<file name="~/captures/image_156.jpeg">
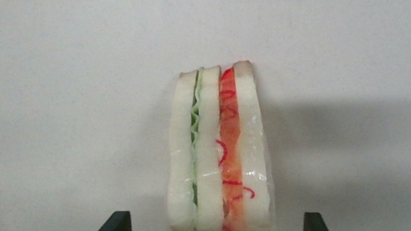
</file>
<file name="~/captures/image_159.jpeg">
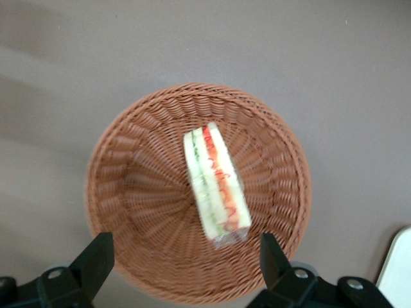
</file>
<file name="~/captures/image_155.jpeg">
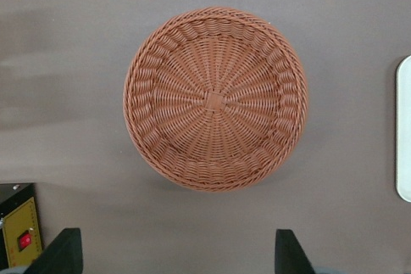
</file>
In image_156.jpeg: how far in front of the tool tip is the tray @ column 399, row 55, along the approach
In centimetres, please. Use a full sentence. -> The tray @ column 399, row 55 lies ahead of the gripper tips, along the gripper axis, by 6.7 centimetres.
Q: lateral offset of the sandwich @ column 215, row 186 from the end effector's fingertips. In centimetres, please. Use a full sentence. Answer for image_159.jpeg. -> Lining my fingers up with the sandwich @ column 215, row 186 takes a sideways move of 2.2 centimetres to the right.
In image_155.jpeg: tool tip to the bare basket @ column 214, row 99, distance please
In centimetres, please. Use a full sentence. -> The bare basket @ column 214, row 99 sits 41.3 centimetres from the gripper's fingertips.
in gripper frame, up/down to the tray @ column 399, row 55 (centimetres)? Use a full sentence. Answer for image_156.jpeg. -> In the eye-in-hand camera, the up/down gap between the gripper's aim and the tray @ column 399, row 55 is 7.9 centimetres up.
